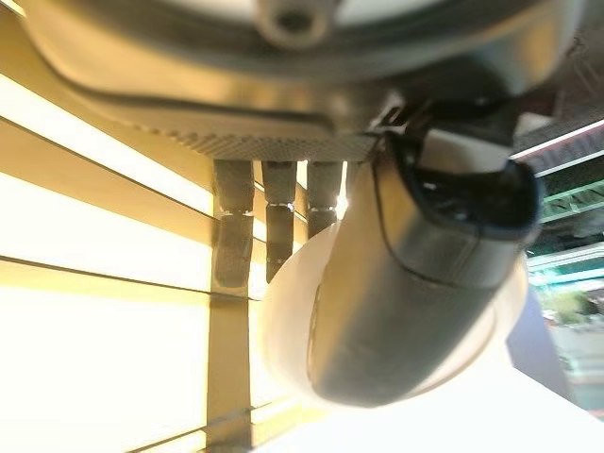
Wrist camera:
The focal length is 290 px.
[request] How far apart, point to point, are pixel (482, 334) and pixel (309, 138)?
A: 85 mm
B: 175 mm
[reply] A
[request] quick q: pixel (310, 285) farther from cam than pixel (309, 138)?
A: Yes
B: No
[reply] A
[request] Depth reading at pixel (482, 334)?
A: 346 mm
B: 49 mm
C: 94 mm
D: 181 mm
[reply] C
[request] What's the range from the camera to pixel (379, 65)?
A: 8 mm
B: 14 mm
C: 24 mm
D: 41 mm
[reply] D
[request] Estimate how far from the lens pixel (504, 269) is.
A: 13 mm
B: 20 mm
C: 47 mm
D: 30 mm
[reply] C
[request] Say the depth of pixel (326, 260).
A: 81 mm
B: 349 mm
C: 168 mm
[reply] A
